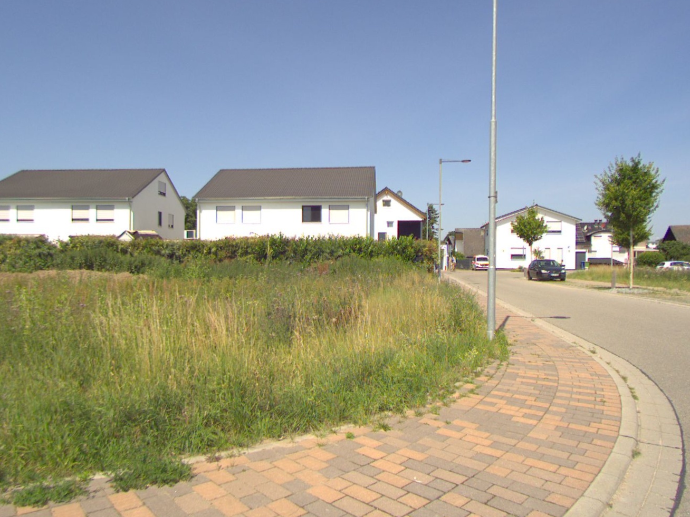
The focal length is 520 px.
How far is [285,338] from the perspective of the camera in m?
8.13

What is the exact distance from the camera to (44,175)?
4724 centimetres

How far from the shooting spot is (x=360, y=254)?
27.6 meters

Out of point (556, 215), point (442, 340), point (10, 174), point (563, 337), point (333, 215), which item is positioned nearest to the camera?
point (442, 340)

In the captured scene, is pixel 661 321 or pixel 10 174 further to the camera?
pixel 10 174

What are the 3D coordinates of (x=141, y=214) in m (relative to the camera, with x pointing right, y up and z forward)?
(-17.49, 3.63, 43.80)

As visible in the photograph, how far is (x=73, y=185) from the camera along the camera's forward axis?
44.0m

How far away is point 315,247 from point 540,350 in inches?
799

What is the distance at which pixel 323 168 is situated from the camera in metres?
46.6

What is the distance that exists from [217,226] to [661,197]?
30.0 m

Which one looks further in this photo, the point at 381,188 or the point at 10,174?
the point at 381,188

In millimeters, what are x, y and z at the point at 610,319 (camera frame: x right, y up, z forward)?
(6311, -1395, 12933)

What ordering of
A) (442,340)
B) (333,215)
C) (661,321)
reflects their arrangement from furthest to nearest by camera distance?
(333,215) → (661,321) → (442,340)

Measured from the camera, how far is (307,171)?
4596cm

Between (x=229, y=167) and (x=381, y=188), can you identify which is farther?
(x=381, y=188)

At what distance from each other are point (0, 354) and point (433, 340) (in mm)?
5400

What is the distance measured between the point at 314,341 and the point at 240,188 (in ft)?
118

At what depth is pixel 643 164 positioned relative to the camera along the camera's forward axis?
22787mm

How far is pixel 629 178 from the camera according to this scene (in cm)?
2249

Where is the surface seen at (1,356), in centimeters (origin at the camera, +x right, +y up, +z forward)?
(-371, -102, 542)

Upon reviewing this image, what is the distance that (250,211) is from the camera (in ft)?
135

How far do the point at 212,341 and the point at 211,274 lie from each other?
16790mm

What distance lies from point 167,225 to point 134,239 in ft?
64.7
